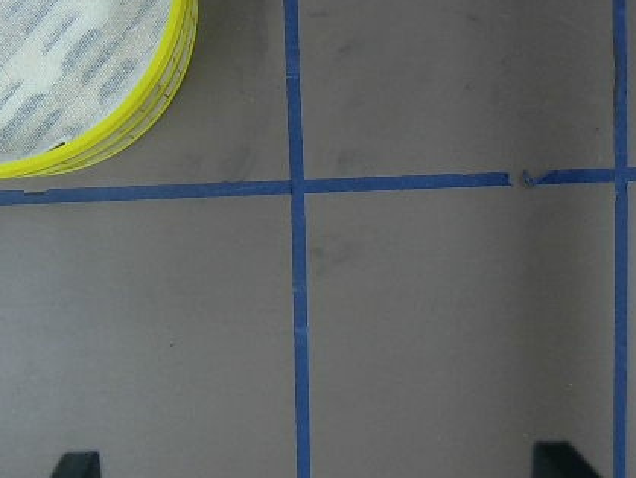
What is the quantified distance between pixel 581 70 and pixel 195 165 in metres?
0.285

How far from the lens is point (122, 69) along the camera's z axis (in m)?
0.388

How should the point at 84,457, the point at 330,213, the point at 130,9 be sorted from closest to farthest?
the point at 84,457 → the point at 130,9 → the point at 330,213

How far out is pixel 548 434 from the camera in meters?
0.548

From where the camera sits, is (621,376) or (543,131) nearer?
(543,131)

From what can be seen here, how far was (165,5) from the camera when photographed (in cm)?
38.6

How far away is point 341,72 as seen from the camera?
492 mm

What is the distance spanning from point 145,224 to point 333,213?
5.27 inches

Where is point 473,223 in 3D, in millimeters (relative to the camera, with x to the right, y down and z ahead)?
(112, -12, 519)

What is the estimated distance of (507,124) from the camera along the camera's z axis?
51.3 cm

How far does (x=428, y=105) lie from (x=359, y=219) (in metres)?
0.095

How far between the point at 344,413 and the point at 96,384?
18.0 centimetres

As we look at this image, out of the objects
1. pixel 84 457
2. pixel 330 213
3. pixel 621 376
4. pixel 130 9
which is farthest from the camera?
pixel 621 376

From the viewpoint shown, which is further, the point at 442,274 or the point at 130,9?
the point at 442,274

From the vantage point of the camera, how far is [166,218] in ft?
1.601

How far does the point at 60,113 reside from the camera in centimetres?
38.7

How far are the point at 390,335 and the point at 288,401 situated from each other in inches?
3.46

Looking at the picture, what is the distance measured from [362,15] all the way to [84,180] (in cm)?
22.6

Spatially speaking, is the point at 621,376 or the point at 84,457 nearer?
the point at 84,457

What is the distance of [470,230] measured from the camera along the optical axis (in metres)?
0.520

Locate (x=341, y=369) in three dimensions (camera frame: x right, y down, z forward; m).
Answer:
(0.017, 0.094, 0.520)

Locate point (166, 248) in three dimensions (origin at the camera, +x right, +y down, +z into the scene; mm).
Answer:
(-107, 7, 491)

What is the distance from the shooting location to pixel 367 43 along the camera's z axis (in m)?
0.492
